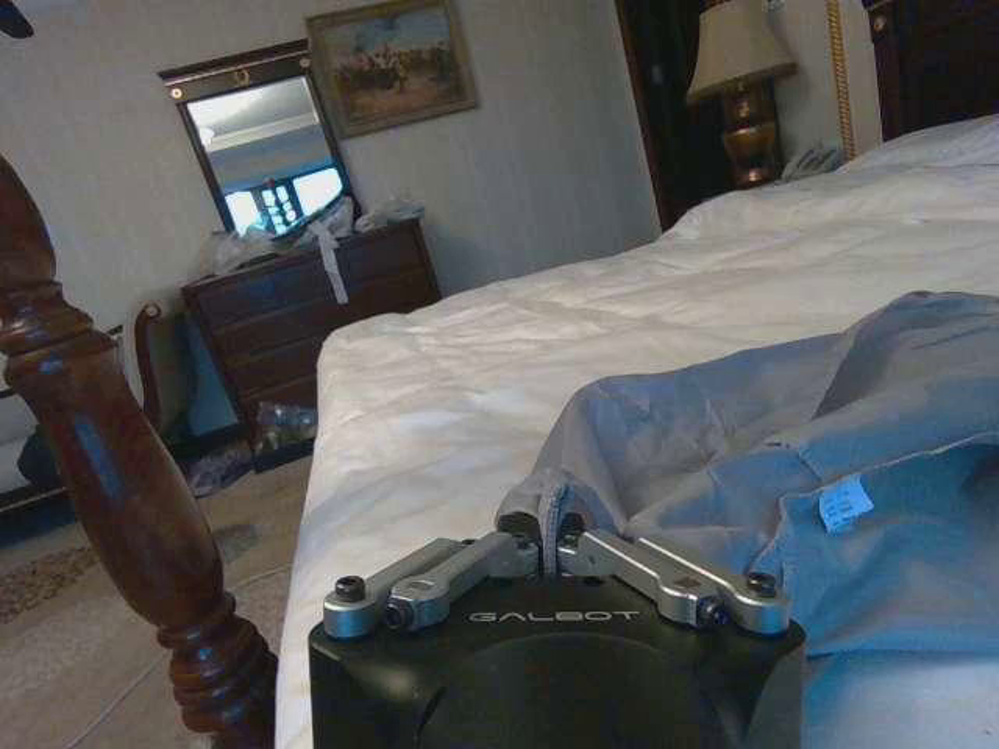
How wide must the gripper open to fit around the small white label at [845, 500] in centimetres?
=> 1.7 centimeters
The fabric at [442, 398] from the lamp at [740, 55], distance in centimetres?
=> 230.9 centimeters
